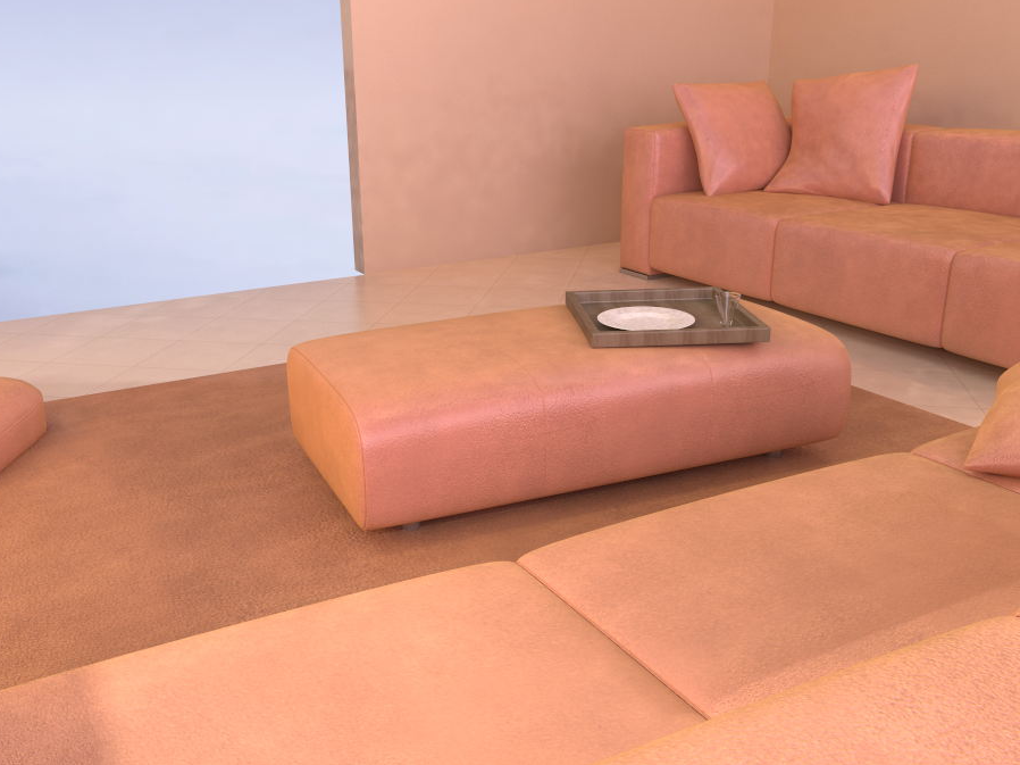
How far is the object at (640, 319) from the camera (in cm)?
252.1
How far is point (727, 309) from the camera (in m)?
2.409
